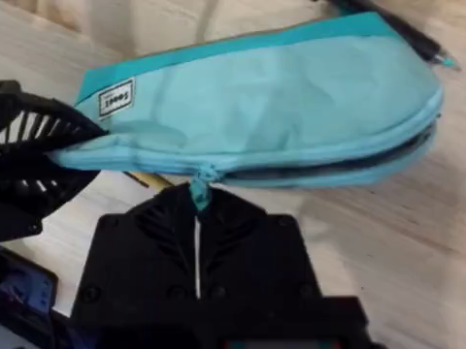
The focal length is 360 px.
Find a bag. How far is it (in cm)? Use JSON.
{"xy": [299, 106], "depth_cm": 17.1}
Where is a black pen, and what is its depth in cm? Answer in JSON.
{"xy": [428, 48], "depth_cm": 20.4}
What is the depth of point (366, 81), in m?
0.167
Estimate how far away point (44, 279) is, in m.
0.423
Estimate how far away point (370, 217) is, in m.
0.270
